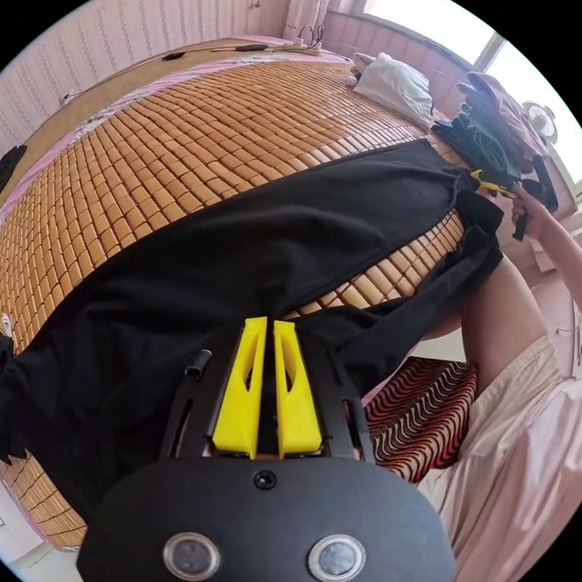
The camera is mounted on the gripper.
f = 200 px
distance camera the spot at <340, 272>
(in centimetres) 23.6 centimetres
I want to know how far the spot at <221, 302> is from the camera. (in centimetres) 20.9 centimetres
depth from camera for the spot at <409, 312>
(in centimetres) 21.6 centimetres
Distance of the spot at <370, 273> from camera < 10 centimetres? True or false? False
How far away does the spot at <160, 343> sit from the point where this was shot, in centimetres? 18.4 centimetres
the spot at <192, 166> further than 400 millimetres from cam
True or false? False
